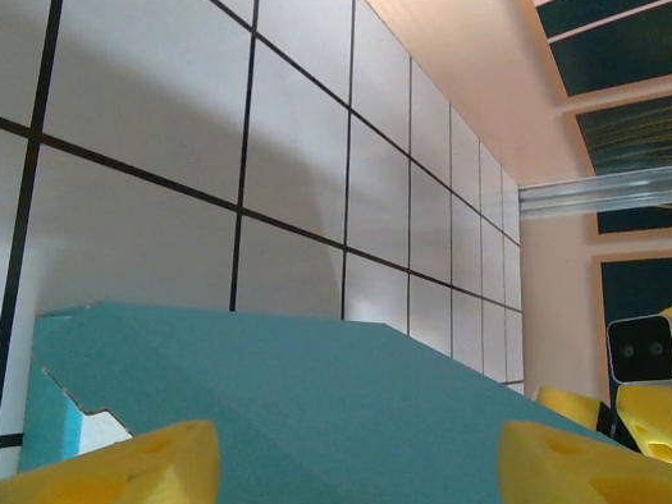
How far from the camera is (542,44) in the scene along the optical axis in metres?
0.43

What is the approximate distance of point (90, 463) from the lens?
2.90 inches

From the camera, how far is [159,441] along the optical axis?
0.08 m

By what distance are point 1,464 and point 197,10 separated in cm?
20.4

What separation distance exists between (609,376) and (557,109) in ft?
1.31

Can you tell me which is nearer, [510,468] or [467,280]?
[510,468]

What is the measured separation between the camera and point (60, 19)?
0.610ft

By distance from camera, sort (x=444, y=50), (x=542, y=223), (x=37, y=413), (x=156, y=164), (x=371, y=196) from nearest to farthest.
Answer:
1. (x=37, y=413)
2. (x=156, y=164)
3. (x=371, y=196)
4. (x=444, y=50)
5. (x=542, y=223)

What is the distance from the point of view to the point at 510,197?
739 millimetres

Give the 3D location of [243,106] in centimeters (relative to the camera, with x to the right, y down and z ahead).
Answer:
(-4.8, -7.5, 26.5)

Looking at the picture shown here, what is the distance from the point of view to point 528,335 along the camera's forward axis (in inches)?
30.24

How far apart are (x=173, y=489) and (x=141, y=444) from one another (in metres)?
0.01

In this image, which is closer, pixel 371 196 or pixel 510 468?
pixel 510 468

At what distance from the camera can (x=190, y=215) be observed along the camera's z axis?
229mm

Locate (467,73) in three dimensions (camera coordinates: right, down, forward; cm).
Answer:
(12.6, -17.1, 48.3)

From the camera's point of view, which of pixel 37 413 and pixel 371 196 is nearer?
pixel 37 413

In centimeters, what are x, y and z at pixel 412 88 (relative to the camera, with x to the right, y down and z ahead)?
(6.9, -14.7, 45.7)

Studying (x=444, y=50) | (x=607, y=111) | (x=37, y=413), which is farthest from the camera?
(x=607, y=111)

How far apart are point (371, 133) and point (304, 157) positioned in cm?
9.4

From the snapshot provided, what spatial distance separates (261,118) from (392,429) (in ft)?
0.62

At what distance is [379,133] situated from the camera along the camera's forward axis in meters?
0.39

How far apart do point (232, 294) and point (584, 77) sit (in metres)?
0.42

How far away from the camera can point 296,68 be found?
12.08 inches
